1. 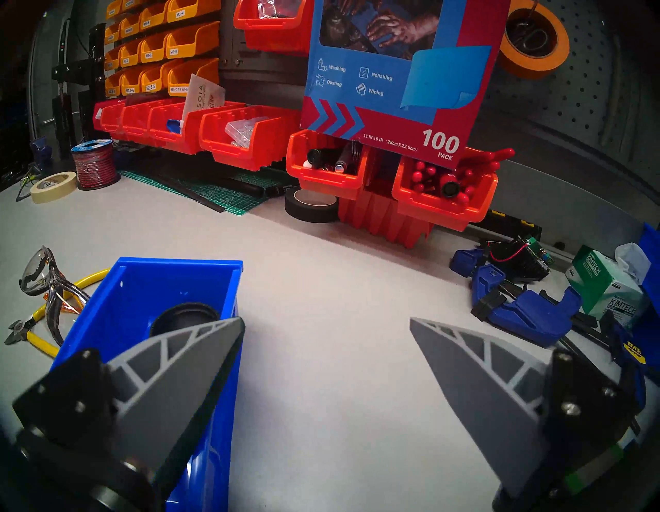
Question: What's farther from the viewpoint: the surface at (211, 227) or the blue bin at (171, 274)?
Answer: surface at (211, 227)

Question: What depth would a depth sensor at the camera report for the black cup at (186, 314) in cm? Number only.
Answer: 20.6

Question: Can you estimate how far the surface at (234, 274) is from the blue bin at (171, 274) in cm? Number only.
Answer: 5.6

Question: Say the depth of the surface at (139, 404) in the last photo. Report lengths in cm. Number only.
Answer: 5.2

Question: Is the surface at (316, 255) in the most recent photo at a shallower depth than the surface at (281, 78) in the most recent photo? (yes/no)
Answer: Yes

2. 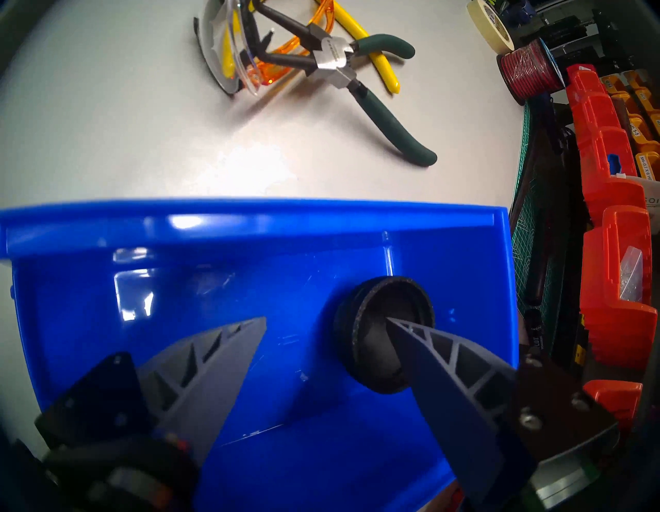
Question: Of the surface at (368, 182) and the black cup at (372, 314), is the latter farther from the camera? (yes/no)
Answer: No

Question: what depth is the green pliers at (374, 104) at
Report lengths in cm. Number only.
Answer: 14.5

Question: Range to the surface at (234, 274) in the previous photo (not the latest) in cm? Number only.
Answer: 19.7

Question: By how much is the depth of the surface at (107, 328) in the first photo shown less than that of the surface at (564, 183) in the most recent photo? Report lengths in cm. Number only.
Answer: 26.9

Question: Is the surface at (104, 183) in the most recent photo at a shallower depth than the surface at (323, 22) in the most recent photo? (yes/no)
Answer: Yes

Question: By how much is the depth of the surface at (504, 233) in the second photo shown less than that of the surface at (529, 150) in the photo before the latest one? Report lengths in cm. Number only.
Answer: 24.0

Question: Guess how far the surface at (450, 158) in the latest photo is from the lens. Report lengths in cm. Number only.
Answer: 22.0

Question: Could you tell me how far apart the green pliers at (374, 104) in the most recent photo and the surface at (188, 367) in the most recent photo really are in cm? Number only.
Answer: 16.2

